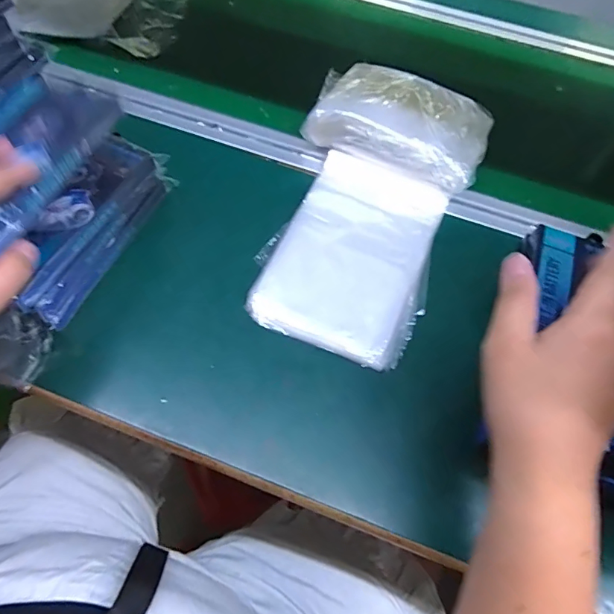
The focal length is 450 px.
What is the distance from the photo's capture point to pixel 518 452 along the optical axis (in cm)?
22.3

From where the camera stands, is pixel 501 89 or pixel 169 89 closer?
pixel 169 89

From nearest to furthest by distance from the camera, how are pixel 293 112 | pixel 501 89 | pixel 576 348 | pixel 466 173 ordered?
pixel 576 348
pixel 466 173
pixel 293 112
pixel 501 89

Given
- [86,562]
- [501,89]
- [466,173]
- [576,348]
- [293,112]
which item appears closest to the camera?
[576,348]

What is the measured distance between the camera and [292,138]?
1.621 ft

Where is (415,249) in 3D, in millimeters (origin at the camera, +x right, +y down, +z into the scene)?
(100, -53, 417)

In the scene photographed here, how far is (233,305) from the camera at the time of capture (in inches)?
15.25

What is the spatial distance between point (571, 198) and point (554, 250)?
18.0 cm

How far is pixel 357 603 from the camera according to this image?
429mm

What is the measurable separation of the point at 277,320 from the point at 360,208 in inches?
5.76

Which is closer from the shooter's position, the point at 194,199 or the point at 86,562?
the point at 86,562

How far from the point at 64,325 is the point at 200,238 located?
13.8 cm

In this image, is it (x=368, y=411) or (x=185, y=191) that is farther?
(x=185, y=191)

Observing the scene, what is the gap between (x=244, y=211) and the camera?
44.6 centimetres

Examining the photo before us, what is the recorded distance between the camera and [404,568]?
46.4cm

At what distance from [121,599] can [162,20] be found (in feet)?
2.12

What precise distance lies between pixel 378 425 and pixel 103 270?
26.1cm

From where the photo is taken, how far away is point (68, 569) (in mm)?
330

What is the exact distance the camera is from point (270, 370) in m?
0.36

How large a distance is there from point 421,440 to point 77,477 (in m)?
0.33

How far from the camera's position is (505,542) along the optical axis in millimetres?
228

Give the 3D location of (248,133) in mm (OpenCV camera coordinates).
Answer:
(-65, -192, 498)

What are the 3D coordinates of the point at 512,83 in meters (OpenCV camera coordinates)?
(0.267, -0.292, 0.584)
